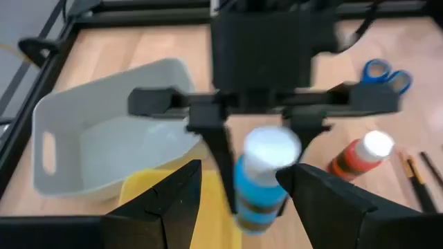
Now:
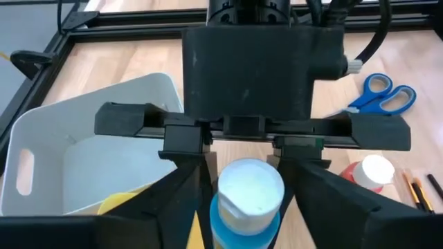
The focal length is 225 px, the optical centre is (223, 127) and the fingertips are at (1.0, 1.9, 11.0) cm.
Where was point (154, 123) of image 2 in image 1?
[178, 103]
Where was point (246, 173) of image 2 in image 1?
[267, 136]
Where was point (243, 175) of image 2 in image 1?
[266, 137]
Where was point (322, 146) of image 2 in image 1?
[325, 116]
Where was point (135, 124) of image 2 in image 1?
[163, 104]
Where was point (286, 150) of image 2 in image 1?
[294, 119]
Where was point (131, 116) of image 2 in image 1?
[160, 97]
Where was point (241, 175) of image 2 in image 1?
[264, 137]
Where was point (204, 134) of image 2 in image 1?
[222, 110]
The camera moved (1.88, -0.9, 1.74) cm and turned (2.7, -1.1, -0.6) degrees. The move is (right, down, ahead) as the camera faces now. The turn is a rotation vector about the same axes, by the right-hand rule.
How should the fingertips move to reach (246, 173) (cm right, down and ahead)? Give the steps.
Same point in image 1: (267, 136)
Lens distortion: small
Corrected for the turn = (267, 136) rotated by (-2.7, 1.1, 0.6) degrees = (271, 147)
Disparity in y = 147 - 173 = -26 px
Pixels from centre = 147 - 127 = 20 px
Depth = (focal length * move down - pixels from centre * move ahead) / disparity = (225 * (-0.9) - 20 * 1.74) / (-26) = (-202.5 - 34.8) / (-26) = -237.3 / (-26) = 9.1 cm
Right of the camera = (x - centre x) * depth / focal length = (246 - 223) * 9.1 / 225 = 0.9 cm
Down from the camera = (y - centre y) * depth / focal length = (173 - 127) * 9.1 / 225 = 1.9 cm
From the fingertips = (right, down, depth) - fingertips = (0.9, 1.9, 9.1) - (1.0, 1.9, 11.0) = (-0.1, 0.0, -1.9) cm
If I closed now, would that point be between the fingertips? yes
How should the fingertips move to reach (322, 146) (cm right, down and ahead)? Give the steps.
Same point in image 1: (325, 116)
Lens distortion: small, but the shift is too small to rely on once the turn is undone
Estimated depth ~ 12.8 cm
Right of the camera = (x - centre x) * depth / focal length = (322 - 223) * 12.8 / 225 = 5.6 cm
Down from the camera = (y - centre y) * depth / focal length = (146 - 127) * 12.8 / 225 = 1.1 cm
From the fingertips = (right, down, depth) - fingertips = (5.6, 1.1, 12.8) - (1.0, 1.9, 11.0) = (4.6, -0.8, 1.8) cm
If I closed now, would that point be between the fingertips? no
